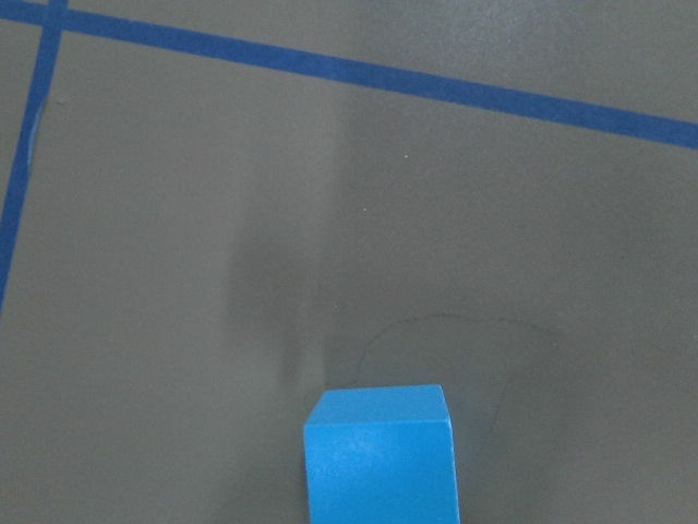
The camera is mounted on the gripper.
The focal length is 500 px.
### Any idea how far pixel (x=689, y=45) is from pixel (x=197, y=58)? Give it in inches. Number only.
8.3

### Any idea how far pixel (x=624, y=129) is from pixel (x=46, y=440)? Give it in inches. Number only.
11.5

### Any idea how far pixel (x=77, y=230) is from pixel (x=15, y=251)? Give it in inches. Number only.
1.3

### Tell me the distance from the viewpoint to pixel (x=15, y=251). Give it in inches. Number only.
9.3

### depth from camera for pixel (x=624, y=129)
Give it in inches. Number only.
8.2

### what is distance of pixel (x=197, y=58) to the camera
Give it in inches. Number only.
8.9

